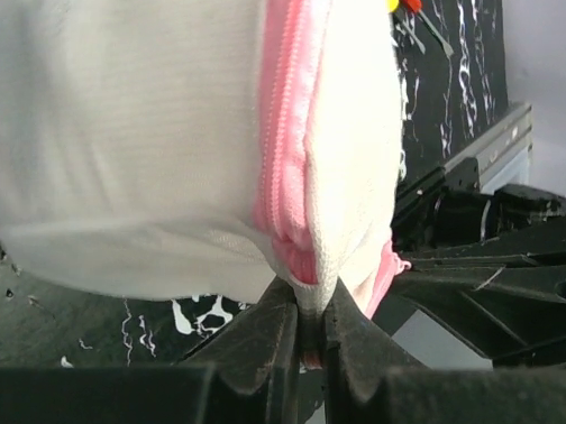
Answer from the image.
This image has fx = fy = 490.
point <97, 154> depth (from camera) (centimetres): 14.3
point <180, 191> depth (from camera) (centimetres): 13.5
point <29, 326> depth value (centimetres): 23.7
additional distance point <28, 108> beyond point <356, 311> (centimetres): 5.4
